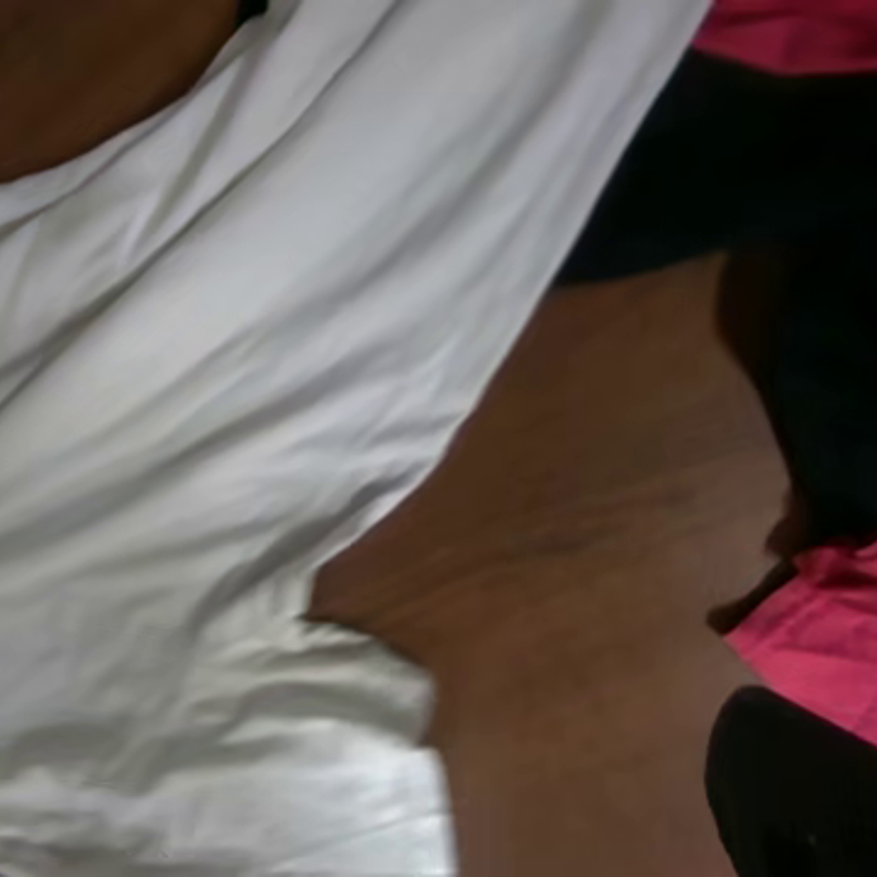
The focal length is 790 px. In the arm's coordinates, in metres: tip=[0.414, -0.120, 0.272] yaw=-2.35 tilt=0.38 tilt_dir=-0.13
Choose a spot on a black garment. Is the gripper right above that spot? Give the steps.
Black garment: at (819, 166)
Where the gripper would land: (492, 438)
Offset right in the image ≈ 0.122 m
Offset up in the image ≈ 0.113 m
Image right, in the arm's axes = (cos(yaw), sin(yaw)) = (cos(-2.35), sin(-2.35)) = (-0.703, -0.711)
Image up, in the arm's axes = (-sin(yaw), cos(yaw)) = (0.711, -0.703)
Move = offset right · image right + offset up · image up = 0.122 · (-0.703, -0.711) + 0.113 · (0.711, -0.703) = (-0.005, -0.166) m
New position = tip + move = (0.414, -0.120) + (-0.005, -0.166) = (0.409, -0.286) m
Distance to move = √((-0.005)² + (-0.166)²) = 0.166 m
Lined up (within 0.02 m)? 0.166 ≥ 0.02, so no
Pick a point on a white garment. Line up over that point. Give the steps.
White garment: at (18, 483)
Where the gripper would land: (492, 438)
Offset right in the image ≈ -0.251 m
Offset up in the image ≈ -0.034 m
Image right, in the arm's axes = (cos(yaw), sin(yaw)) = (cos(-2.35), sin(-2.35)) = (-0.703, -0.711)
Image up, in the arm's axes = (-sin(yaw), cos(yaw)) = (0.711, -0.703)
Move = offset right · image right + offset up · image up = -0.251 · (-0.703, -0.711) + (-0.034) · (0.711, -0.703) = (0.152, 0.202) m
New position = tip + move = (0.414, -0.120) + (0.152, 0.202) = (0.566, 0.082) m
Distance to move = √(0.152² + 0.202²) = 0.253 m
Lined up before the move (within 0.02 m)? 0.253 ≥ 0.02, so no
